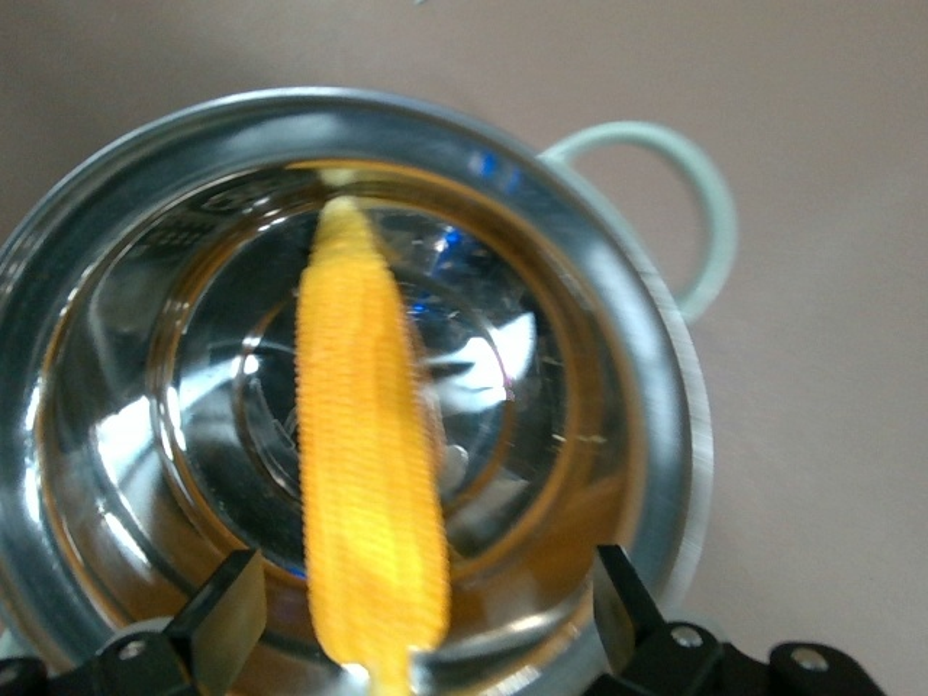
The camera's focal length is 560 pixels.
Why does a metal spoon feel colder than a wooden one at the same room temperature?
Metal conducts heat away from your hand faster than wood does.

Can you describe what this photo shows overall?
A yellow ear of corn is seen from above, over a shiny metal pot with a pale green loop handle. The pot rests on a plain, brownish-grey surface. Two black gripper fingers reach in from the bottom of the view.

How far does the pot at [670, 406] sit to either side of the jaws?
Right: 3.0in

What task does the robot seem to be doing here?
It seems to be putting an ear of corn into a metal pot or taking it out.

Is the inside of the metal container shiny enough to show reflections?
Yes, it is.

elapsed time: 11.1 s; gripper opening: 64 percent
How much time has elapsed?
11.1 s

